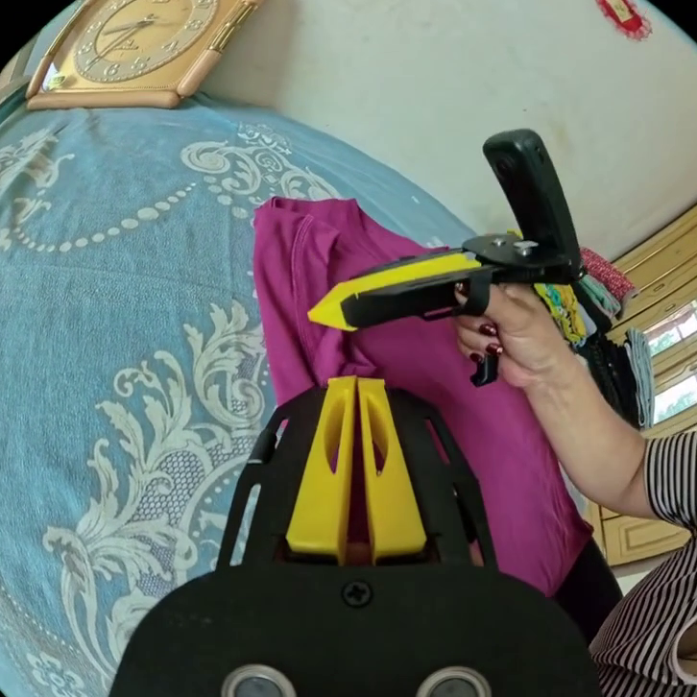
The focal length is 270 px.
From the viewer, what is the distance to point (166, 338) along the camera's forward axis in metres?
0.19

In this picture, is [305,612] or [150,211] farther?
[150,211]

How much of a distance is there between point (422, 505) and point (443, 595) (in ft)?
0.09

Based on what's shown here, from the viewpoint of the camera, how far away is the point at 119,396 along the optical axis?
0.492 ft

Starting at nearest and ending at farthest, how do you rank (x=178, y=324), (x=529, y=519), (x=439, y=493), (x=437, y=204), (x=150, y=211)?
(x=439, y=493) → (x=178, y=324) → (x=150, y=211) → (x=529, y=519) → (x=437, y=204)

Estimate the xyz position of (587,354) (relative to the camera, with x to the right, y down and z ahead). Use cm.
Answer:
(130.5, -2.0, 113.5)

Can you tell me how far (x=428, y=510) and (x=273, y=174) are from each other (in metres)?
0.50

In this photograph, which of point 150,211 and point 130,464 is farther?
point 150,211

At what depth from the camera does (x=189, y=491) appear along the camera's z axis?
0.15m

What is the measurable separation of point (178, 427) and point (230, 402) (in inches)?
1.81

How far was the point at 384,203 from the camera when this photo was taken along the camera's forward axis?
57.6 centimetres

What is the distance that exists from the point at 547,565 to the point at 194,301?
2.269ft

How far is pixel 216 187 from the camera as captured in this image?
0.31m

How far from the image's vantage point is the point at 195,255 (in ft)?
0.81

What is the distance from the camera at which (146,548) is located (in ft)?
0.36

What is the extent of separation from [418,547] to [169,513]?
166 mm

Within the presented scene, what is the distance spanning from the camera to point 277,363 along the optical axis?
230 mm

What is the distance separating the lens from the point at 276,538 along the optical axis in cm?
5.6

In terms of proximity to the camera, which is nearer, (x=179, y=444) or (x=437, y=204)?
(x=179, y=444)

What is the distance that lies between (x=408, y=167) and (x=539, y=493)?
1.00 metres

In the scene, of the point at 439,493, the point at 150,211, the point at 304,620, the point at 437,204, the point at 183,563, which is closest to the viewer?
the point at 304,620

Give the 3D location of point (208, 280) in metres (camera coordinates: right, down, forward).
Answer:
(-0.135, -0.069, 0.242)

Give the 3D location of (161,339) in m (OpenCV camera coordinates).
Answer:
(-0.150, -0.012, 0.189)
